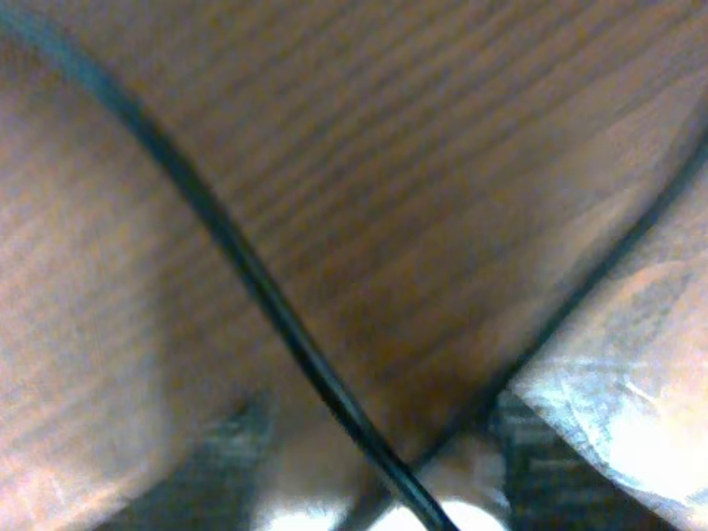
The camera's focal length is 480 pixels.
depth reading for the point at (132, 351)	10.0cm
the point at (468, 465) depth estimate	9.8cm
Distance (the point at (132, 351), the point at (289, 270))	3.7cm
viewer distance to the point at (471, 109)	9.0cm
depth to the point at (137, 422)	10.2cm
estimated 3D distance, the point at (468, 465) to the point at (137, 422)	7.0cm
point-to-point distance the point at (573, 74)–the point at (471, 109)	2.0cm
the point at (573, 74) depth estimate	8.8cm
